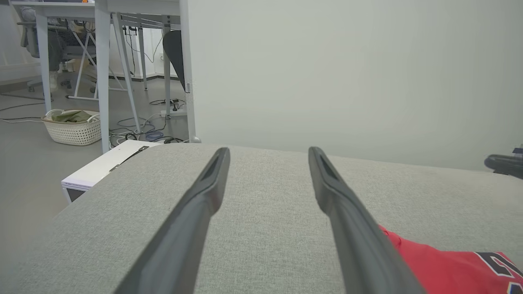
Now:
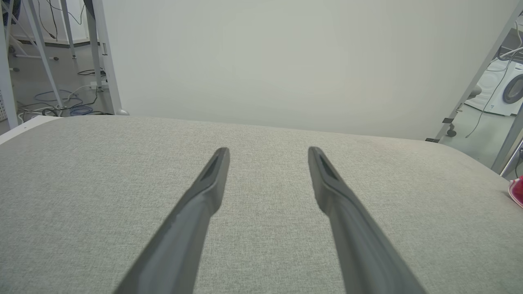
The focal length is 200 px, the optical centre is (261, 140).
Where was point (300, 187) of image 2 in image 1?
[372, 214]
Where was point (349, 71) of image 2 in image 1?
[406, 102]
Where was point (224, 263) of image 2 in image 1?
[315, 274]
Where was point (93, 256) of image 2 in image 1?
[215, 257]
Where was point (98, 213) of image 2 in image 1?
[211, 224]
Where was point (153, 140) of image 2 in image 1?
[237, 166]
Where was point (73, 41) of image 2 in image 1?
[146, 75]
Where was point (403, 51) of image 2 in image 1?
[464, 81]
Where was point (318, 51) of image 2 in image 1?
[374, 85]
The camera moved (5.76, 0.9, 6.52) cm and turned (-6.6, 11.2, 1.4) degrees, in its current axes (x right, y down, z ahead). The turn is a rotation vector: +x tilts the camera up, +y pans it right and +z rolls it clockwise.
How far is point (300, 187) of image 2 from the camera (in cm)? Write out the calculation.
In image 1: (372, 214)
Lens distortion: small
Without the rotation = (372, 214) rotated by (6.6, -11.2, -1.4) degrees = (324, 182)
Shift in x = 324 - 300 = 24 px
Pixels from centre = 324 - 261 = 63 px
Depth = (focal length * move right - pixels from centre * move ahead) / shift = (200 * 5.76 - 63 * 6.52) / 24 = (1152 - 410.76) / 24 = 741.24 / 24 = 30.9 cm
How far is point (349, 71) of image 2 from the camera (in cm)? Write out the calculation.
In image 1: (406, 102)
Lens distortion: small
Without the rotation = (406, 102) rotated by (6.6, -11.2, -1.4) degrees = (355, 80)
Shift in y = 80 - 71 = 9 px, too small to triangulate
Depth by eye ~ 63.5 cm
